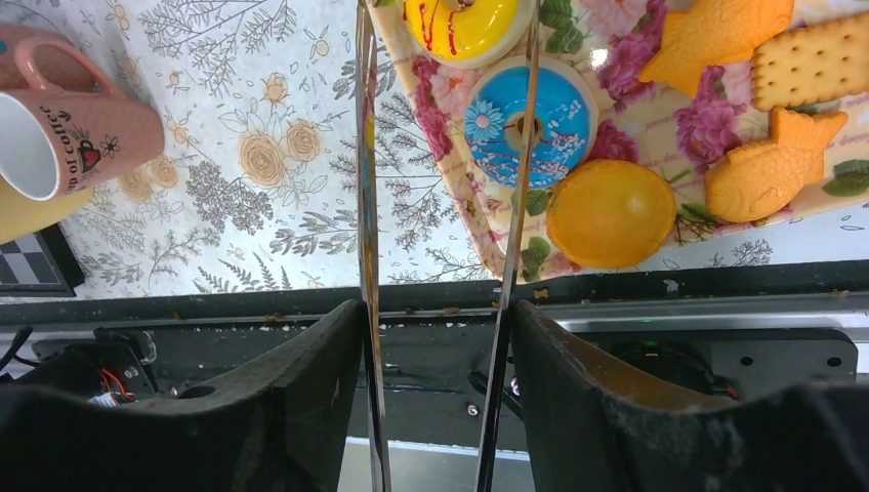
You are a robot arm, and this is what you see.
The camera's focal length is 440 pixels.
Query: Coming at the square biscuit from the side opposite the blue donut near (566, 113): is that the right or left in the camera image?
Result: right
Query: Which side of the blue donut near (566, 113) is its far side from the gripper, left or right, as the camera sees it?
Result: right
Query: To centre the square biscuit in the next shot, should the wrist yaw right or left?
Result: right
